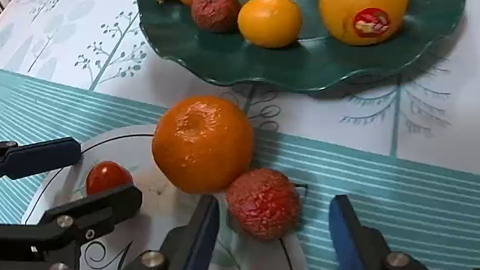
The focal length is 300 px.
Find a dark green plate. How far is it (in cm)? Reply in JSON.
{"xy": [433, 4], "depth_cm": 15.7}
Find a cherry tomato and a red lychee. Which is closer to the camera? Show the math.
Cherry tomato: pixel (108, 177), depth ~ 12.9 cm
Red lychee: pixel (264, 204), depth ~ 10.8 cm
Comparison: 10.8 < 12.9
Closer to the camera: red lychee
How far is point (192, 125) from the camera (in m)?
0.12
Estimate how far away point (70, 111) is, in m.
0.19
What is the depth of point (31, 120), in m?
0.19
